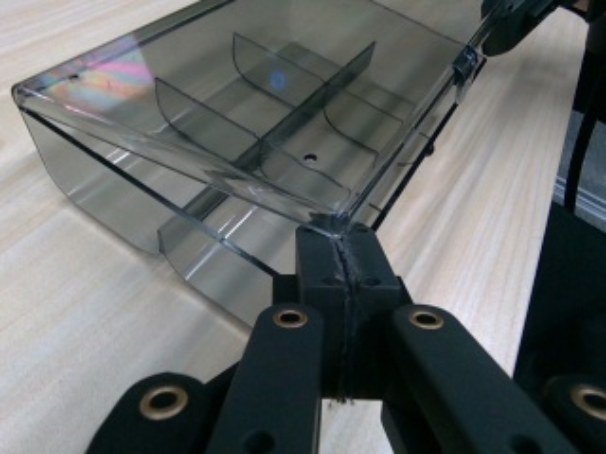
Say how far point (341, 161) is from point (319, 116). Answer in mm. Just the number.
36

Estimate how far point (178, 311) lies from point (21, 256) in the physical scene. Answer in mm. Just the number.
63

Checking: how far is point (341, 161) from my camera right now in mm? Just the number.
215

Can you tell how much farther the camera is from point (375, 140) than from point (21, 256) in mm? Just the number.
76

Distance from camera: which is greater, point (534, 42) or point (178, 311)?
point (534, 42)

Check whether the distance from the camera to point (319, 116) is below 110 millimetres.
No

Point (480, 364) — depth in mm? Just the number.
61

